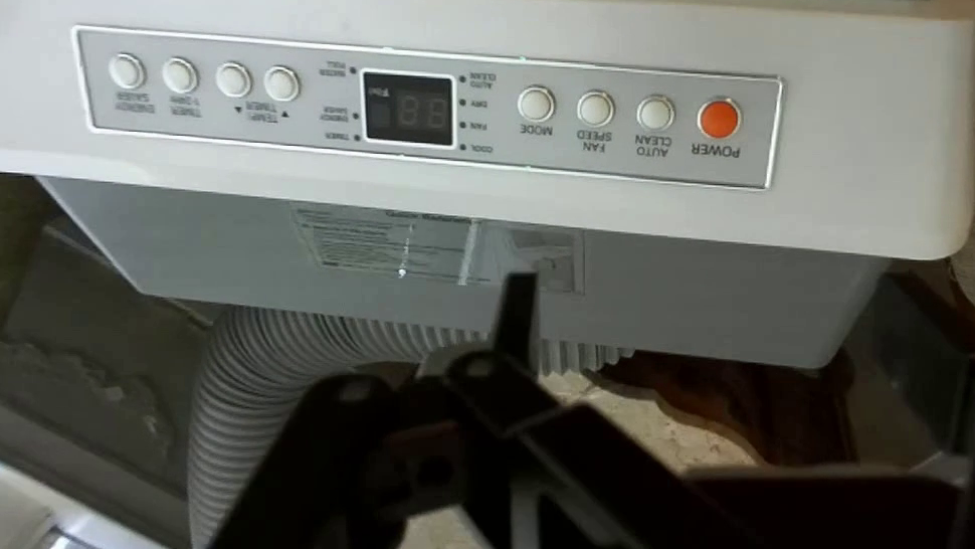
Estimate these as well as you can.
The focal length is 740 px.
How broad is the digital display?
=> 4.0 cm
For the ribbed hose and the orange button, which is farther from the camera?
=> The ribbed hose
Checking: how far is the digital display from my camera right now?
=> 32.1 cm
